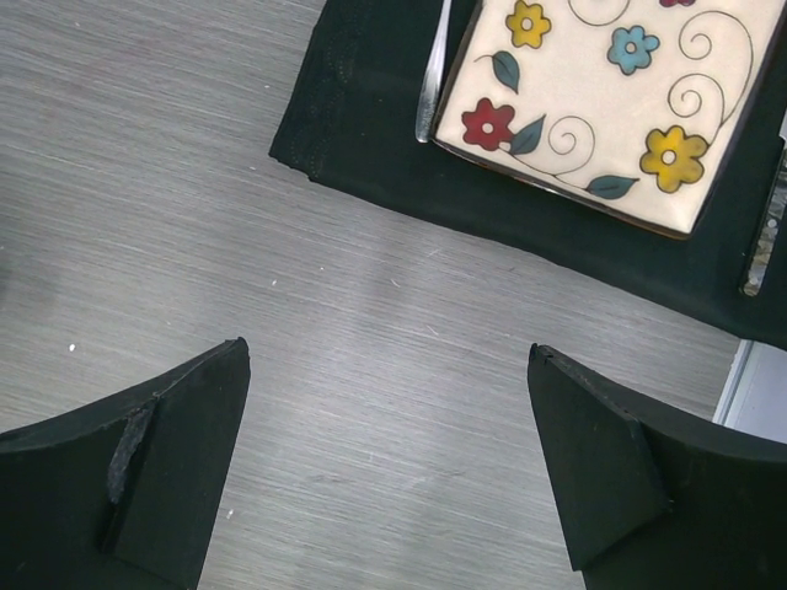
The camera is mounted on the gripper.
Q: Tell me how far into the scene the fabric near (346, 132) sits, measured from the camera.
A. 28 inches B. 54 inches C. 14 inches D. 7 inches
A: C
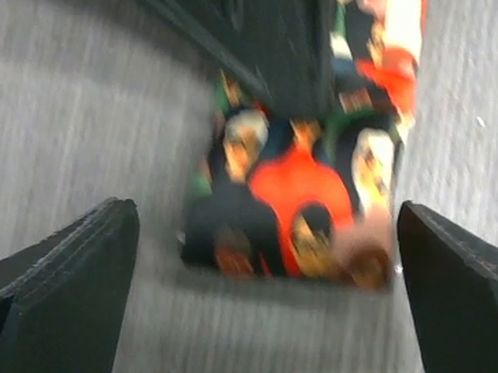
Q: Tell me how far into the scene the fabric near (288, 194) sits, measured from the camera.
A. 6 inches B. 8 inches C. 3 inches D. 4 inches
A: A
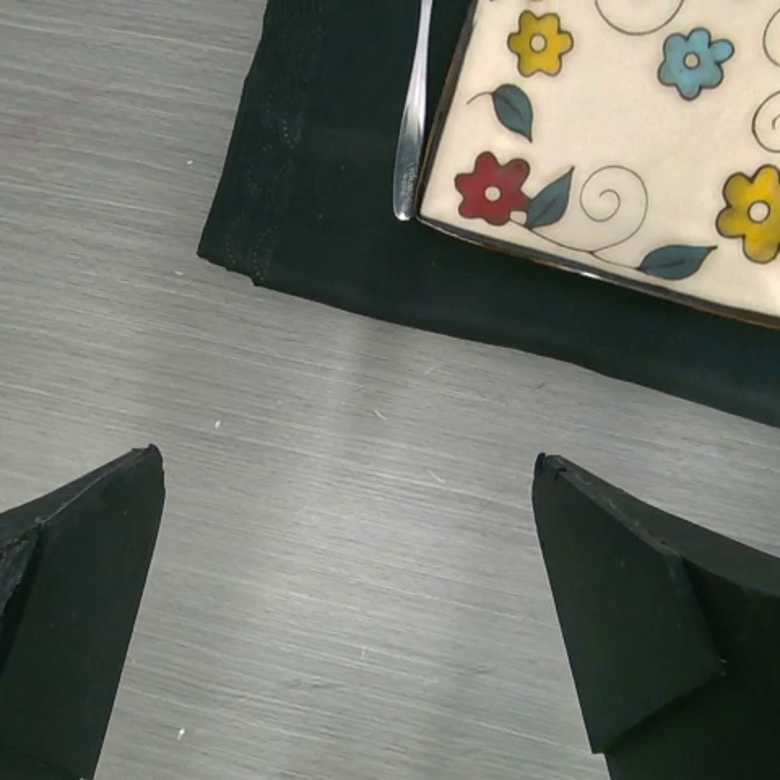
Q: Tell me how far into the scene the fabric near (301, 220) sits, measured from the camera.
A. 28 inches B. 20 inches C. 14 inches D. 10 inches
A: C
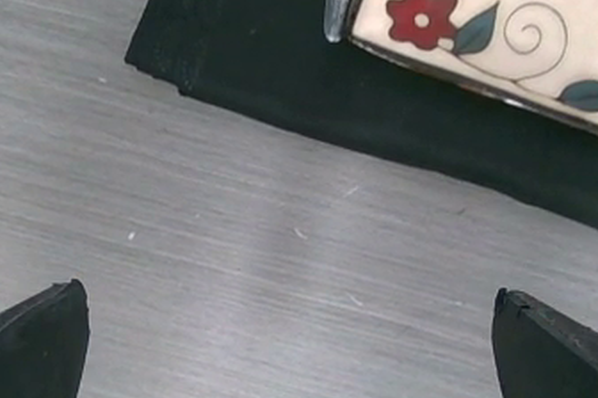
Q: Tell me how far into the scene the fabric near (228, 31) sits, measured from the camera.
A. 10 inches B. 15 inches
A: B
